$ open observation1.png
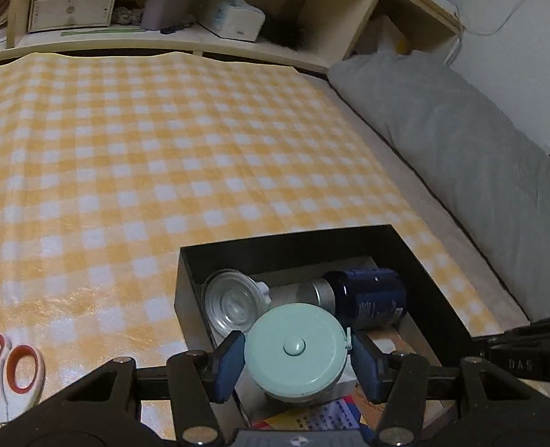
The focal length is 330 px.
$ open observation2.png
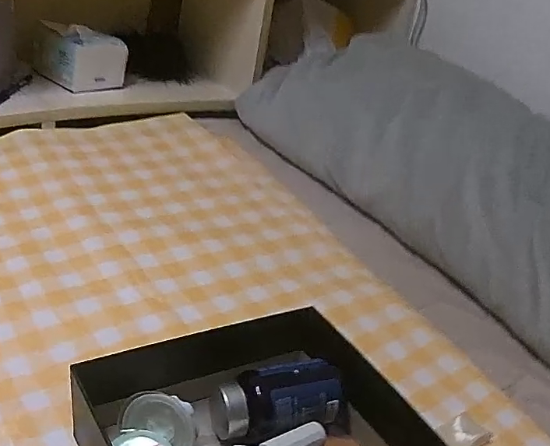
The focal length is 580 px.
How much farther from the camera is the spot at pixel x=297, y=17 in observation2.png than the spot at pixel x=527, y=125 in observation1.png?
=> 42.4 centimeters.
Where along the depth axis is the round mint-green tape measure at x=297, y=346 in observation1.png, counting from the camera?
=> Roughly 12.6 centimeters.
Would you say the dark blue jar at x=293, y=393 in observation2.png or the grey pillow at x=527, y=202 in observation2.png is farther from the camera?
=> The grey pillow.
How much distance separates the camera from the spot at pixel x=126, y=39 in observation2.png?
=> Roughly 95.0 centimeters.
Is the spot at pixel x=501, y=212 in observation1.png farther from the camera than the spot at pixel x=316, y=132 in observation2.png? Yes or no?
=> No.
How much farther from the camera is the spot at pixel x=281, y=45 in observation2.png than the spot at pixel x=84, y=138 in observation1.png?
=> 76.7 centimeters.
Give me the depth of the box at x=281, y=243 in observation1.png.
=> Roughly 24.9 centimeters.
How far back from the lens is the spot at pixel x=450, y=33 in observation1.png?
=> Roughly 76.6 centimeters.
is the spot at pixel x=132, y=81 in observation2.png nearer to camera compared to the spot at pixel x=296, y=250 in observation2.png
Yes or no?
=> No.
